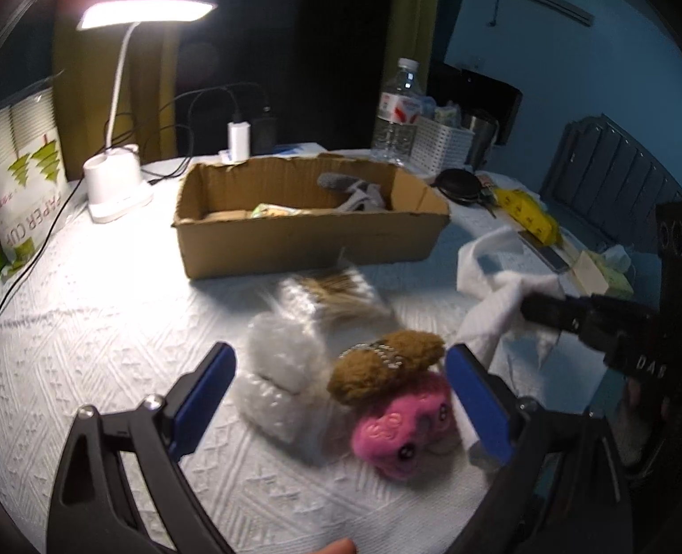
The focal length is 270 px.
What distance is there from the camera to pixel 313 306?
0.614 feet

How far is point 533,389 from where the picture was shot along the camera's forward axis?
0.191 meters

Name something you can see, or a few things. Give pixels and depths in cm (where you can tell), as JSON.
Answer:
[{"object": "white-textured counter", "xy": [96, 323]}, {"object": "open brown cardboard box", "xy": [305, 239], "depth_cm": 22.2}]

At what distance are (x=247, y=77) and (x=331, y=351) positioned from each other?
0.854 meters

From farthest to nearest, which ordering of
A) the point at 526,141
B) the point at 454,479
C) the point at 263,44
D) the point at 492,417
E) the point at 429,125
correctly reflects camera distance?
the point at 526,141, the point at 263,44, the point at 429,125, the point at 454,479, the point at 492,417

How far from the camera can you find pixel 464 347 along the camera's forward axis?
104 mm

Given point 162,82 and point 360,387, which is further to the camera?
point 162,82

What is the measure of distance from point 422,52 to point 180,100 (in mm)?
905

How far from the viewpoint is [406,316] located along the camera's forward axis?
0.238m

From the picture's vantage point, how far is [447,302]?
0.260 meters

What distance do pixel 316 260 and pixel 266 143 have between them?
262mm

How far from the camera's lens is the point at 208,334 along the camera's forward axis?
0.189 m

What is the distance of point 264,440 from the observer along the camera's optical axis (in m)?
0.142

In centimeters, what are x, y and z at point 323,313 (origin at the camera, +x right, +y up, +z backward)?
(-1.2, -2.5, -18.6)

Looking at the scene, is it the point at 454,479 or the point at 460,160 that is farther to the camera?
the point at 460,160

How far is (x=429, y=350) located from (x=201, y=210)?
281 millimetres

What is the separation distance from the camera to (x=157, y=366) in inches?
6.21

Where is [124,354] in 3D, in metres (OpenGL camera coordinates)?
(-0.166, -0.061, -0.154)
